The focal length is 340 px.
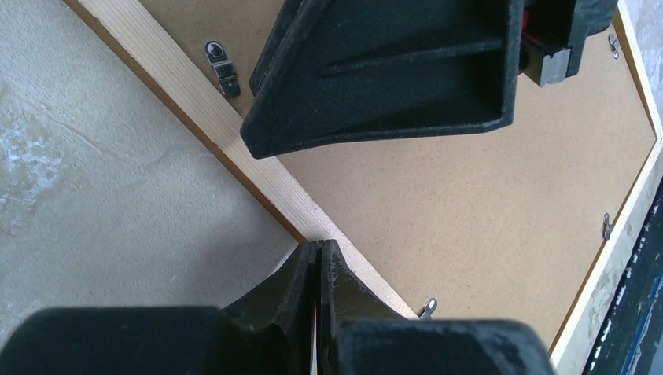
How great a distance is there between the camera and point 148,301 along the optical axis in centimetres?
13.4

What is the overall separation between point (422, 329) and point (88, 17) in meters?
0.147

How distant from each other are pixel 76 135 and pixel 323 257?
99mm

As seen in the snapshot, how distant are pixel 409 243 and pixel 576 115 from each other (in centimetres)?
19.2

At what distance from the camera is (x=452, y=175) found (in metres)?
0.200

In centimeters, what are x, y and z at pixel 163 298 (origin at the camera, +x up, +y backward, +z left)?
(-4.5, -13.7, 6.8)

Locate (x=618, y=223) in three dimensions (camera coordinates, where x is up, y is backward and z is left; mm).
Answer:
(-34, -313, -273)

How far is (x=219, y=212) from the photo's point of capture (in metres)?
0.146

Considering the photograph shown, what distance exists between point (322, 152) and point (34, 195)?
0.109 m

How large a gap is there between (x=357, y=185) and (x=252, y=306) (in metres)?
0.102

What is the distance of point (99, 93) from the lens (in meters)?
0.124

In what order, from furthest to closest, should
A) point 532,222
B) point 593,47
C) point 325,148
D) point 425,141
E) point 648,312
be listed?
point 648,312 > point 593,47 > point 532,222 > point 425,141 > point 325,148

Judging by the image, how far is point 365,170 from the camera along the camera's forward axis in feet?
0.560

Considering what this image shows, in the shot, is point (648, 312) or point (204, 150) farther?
point (648, 312)

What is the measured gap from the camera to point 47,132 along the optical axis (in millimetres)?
117

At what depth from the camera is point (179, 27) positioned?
0.130m

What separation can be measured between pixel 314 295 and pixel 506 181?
0.187 meters

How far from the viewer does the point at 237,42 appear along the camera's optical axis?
0.141 m

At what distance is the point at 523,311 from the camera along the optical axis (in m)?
0.245

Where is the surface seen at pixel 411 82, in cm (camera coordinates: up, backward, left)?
(3.0, -9.6, -2.3)

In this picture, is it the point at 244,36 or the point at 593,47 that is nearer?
the point at 244,36

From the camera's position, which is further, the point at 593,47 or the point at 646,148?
the point at 646,148

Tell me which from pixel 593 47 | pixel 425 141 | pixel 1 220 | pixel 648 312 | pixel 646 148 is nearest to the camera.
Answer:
pixel 1 220
